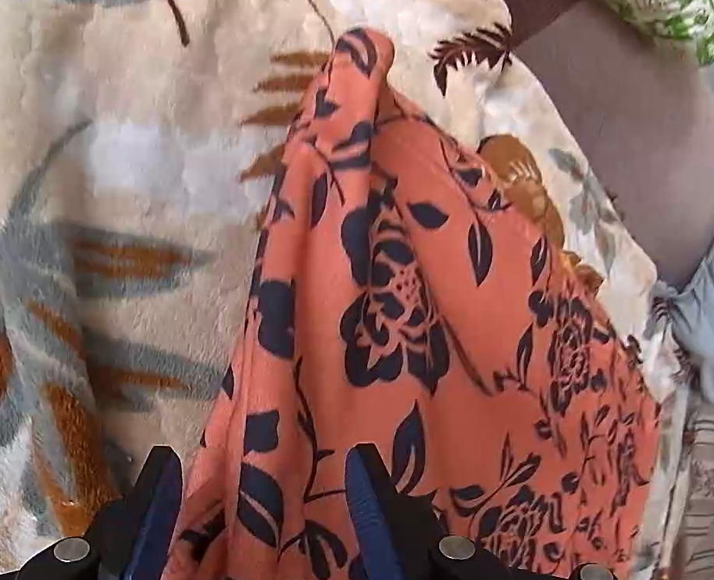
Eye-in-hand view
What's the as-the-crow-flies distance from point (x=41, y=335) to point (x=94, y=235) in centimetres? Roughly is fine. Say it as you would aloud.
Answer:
Four centimetres.
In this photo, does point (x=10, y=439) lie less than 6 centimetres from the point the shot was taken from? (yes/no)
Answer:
No.
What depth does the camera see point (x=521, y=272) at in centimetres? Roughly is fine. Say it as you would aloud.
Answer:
Twenty-five centimetres.
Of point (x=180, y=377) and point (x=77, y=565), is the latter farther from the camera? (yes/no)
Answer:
No.
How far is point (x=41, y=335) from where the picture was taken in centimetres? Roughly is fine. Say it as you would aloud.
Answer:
Eleven centimetres.
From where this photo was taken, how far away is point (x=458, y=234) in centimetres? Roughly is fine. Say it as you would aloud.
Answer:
Twenty-two centimetres.
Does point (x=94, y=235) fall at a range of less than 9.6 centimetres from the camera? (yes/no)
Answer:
No.
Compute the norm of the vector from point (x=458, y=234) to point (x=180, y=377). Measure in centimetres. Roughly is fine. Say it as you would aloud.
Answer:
Fourteen centimetres.
